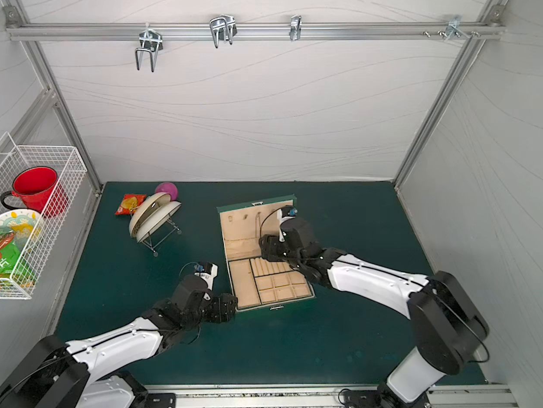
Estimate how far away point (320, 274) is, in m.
0.66
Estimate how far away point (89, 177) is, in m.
1.20
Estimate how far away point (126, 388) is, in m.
0.64
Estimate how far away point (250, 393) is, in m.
0.79
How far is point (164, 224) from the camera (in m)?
1.07
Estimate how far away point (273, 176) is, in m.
1.25
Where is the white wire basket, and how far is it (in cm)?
(37, 186), 67.3 cm
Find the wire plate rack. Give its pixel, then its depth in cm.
(170, 226), 107.8 cm
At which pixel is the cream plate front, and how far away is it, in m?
(168, 211), 0.917 m
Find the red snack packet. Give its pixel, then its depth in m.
(129, 203), 1.148 m
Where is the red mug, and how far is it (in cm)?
(39, 189), 66.4 cm
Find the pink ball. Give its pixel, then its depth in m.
(168, 187), 1.145 m
